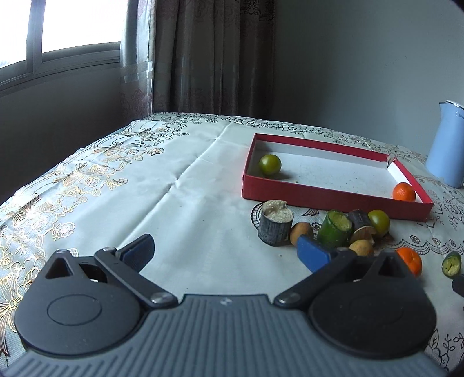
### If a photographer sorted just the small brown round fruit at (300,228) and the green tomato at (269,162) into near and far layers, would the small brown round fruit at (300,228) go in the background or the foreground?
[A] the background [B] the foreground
[B] the foreground

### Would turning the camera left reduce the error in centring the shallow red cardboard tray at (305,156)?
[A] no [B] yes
[A] no

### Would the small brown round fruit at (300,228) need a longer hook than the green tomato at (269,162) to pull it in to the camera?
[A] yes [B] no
[B] no

